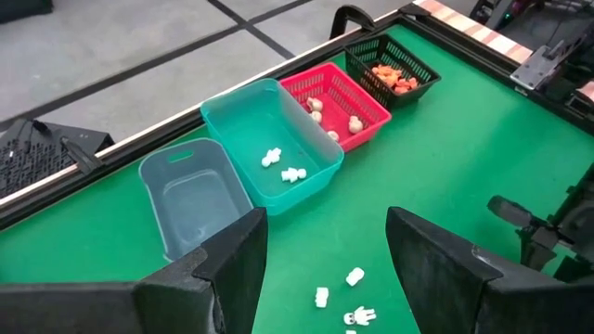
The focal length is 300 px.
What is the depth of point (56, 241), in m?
0.357
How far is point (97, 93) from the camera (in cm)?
164.9
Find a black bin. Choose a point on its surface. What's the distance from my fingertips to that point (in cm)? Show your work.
Where the fingertips would meet: pixel (327, 222), depth ≈ 11.0 cm
Black bin: pixel (376, 51), depth ≈ 60.8 cm
Forward = object depth - fingertip depth = 60.8 - 11.0 = 49.8 cm
Right of the fingertips ≈ 14.5 cm
Down from the fingertips ≈ -25.9 cm
Straight-line distance = √(forward² + right² + down²) = √(49.8² + 14.5² + (-25.9)²) = 58.0 cm
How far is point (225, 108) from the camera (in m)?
0.452
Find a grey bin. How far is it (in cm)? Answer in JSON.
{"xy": [197, 191], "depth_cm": 41.1}
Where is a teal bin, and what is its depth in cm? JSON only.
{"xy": [256, 120], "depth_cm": 49.1}
